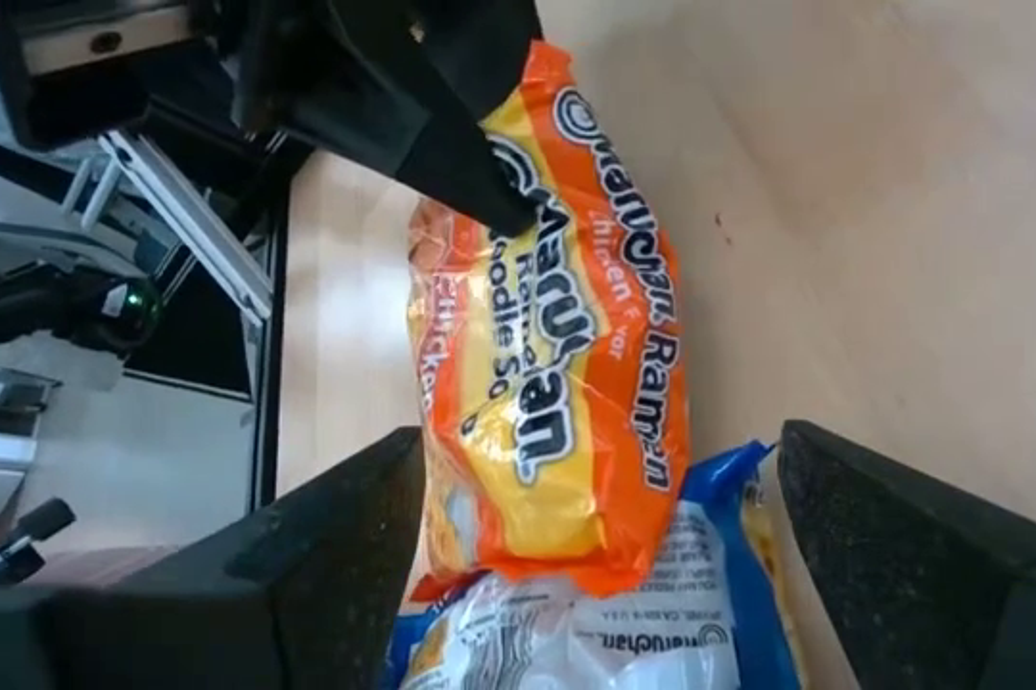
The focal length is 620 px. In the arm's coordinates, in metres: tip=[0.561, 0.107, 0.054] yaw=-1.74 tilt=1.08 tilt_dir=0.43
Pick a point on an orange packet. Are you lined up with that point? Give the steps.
Orange packet: at (566, 365)
Spot straight below the gripper: (717, 482)
Offset right in the image: about -0.017 m
Offset up in the image: about 0.023 m
Image right, in the arm's axes = (cos(yaw), sin(yaw)) = (cos(-1.74), sin(-1.74)) = (-0.168, -0.986)
Image up, in the arm's axes = (-sin(yaw), cos(yaw)) = (0.986, -0.168)
Move = offset right * image right + offset up * image up = -0.017 * (-0.168, -0.986) + 0.023 * (0.986, -0.168) = (0.026, 0.013) m
Target = tip + move = (0.561, 0.107) + (0.026, 0.013) = (0.587, 0.120) m
Distance to move = sqrt(0.026^2 + 0.013^2) = 0.029 m
Lined up (within 0.02 m)? 0.029 >= 0.02, so no
